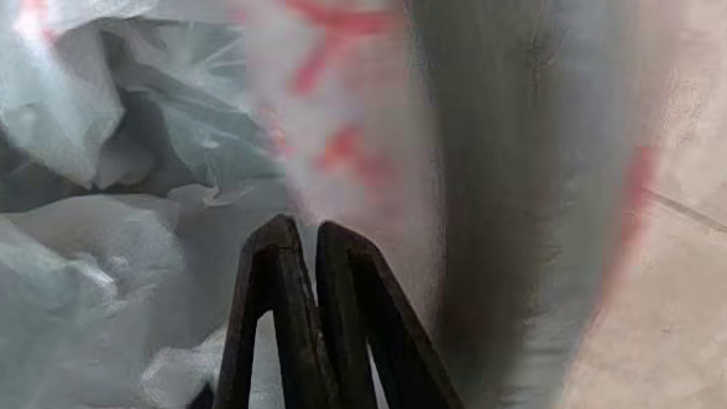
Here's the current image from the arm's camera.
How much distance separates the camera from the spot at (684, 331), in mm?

428 mm

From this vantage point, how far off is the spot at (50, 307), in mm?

210 mm

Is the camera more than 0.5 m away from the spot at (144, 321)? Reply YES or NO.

NO

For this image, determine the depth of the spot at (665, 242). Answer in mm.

408 mm

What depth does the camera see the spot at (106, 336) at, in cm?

20.2 cm

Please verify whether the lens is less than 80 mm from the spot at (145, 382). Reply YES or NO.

NO

